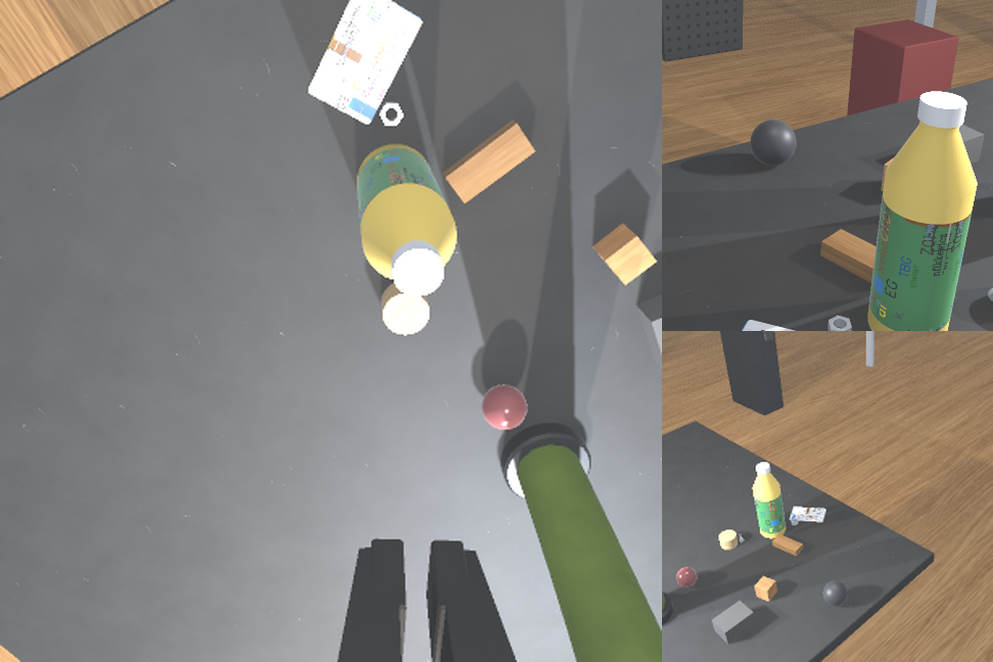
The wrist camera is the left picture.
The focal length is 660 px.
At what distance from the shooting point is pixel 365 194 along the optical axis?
0.461 m

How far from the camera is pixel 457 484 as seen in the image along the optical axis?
0.699m

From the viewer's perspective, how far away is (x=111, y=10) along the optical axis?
1.245 meters

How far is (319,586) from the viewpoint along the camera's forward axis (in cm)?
77.3

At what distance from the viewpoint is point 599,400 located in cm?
64.5

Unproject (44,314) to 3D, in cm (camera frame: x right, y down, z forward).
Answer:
(-25.3, -1.5, 60.5)

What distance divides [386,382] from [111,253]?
273 millimetres

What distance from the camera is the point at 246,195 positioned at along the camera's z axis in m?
0.550

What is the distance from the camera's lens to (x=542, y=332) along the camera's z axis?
1.998ft

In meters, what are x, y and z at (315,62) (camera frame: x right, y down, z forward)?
(-0.011, -0.203, 0.499)

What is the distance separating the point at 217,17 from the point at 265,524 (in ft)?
1.640

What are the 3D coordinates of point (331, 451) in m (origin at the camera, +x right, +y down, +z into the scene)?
(0.002, 0.123, 0.677)

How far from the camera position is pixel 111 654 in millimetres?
830

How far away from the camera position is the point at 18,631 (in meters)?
0.809

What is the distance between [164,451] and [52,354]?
0.143 m
